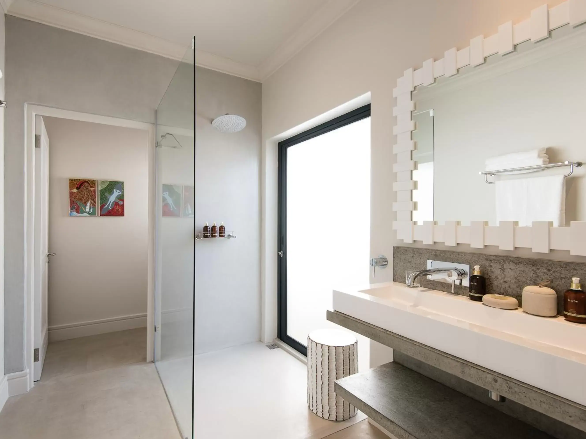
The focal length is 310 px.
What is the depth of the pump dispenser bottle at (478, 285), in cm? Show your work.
Edges: (477, 265), (477, 301)
Physical span ≈ 15.0 cm
Span in pixels = 301 - 265 = 36 px
Distance from the camera = focal length × physical span / span in pixels = 310 × 15.0 / 36 = 129.2 cm
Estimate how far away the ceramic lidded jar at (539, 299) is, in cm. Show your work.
Edges: (521, 301), (557, 301)
Physical span ≈ 12.3 cm
Span in pixels = 557 - 521 = 36 px
Distance from the camera = focal length × physical span / span in pixels = 310 × 12.3 / 36 = 105.9 cm
